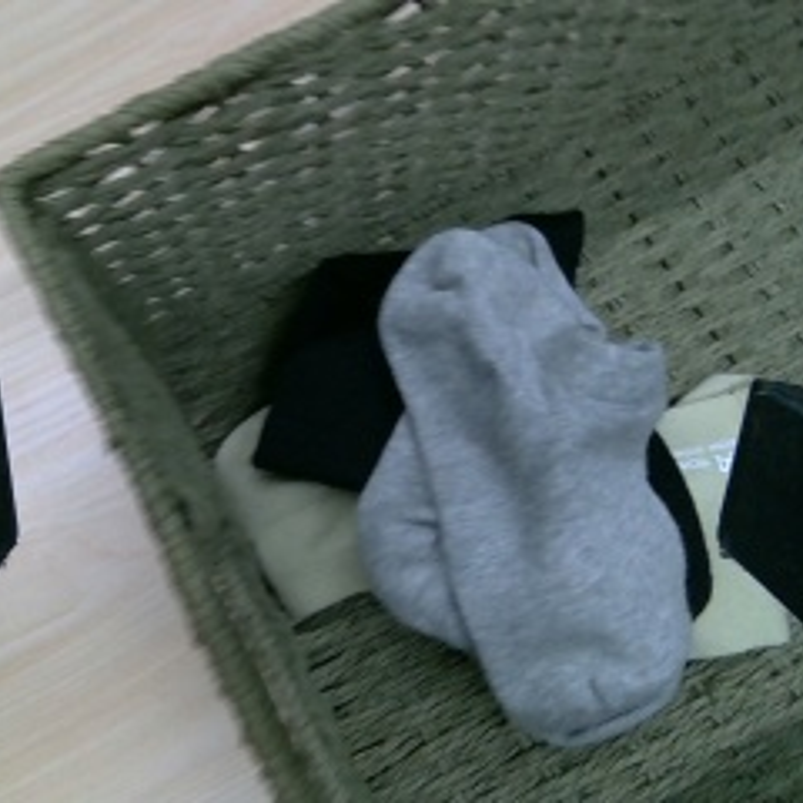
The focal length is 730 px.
Toward the grey sock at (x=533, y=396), the woven basket at (x=777, y=142) must move in the image in this vertical direction: down.
Which way the grey sock moves to reach the woven basket at (x=777, y=142), left or right in the image: right.
